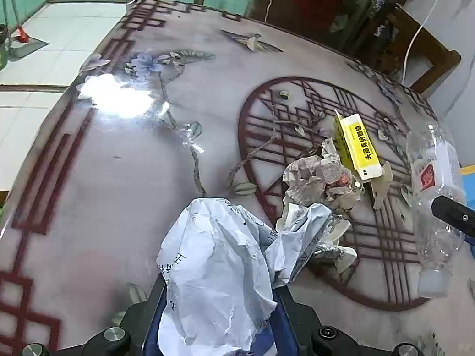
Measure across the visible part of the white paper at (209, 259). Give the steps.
Actual span ~ 4.4 cm
Edges: (168, 233), (274, 301)
Apparent span = sqrt((274 - 168)**2 + (301 - 233)**2) = 126 px
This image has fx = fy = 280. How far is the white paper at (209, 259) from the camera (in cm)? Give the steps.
Distance from the camera = focal length * actual span / apparent span = 280 * 4.4 / 126 = 9.8 cm
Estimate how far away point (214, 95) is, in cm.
37.5
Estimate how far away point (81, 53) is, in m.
1.471
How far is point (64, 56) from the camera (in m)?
1.423
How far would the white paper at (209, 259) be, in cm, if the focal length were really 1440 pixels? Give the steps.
Distance from the camera = focal length * actual span / apparent span = 1440 * 4.4 / 126 = 50.3 cm
